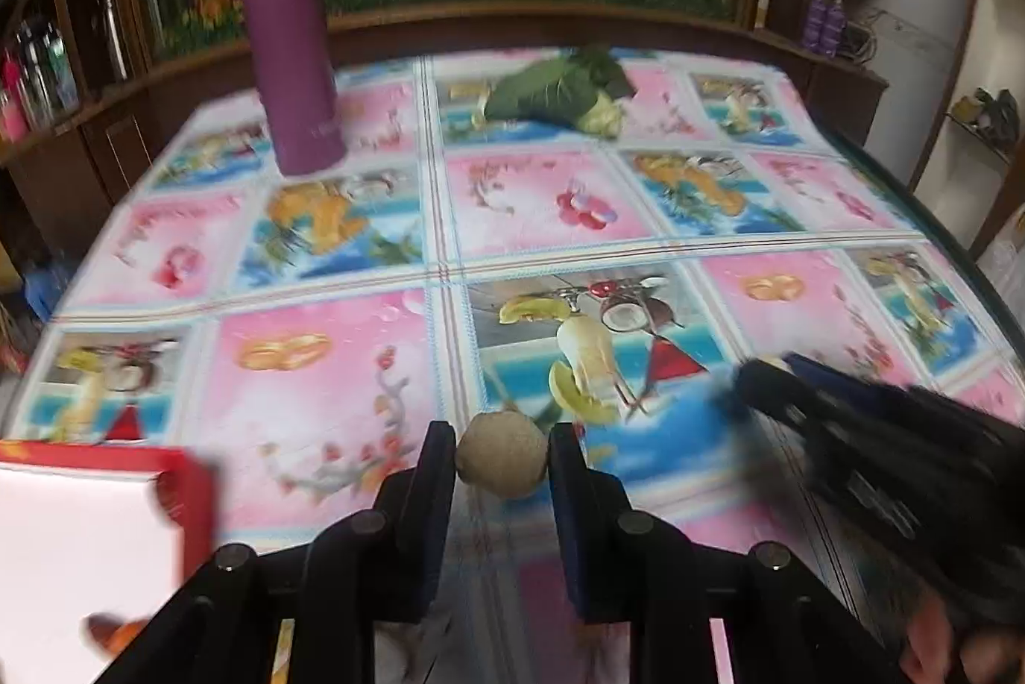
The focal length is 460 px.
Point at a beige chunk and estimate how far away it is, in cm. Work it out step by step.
Position in the image: (504, 450)
Endpoints: (488, 490), (521, 414)
Apparent span = √((521 - 488)² + (490 - 414)²) = 83 px
Physical span ≈ 2.4 cm
Depth = focal length × physical span / apparent span = 460 × 2.4 / 83 = 13.3 cm
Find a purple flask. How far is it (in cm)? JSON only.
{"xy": [305, 113], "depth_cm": 30.8}
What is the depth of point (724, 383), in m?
0.208
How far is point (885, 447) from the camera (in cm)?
8.9
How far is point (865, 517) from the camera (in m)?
0.077
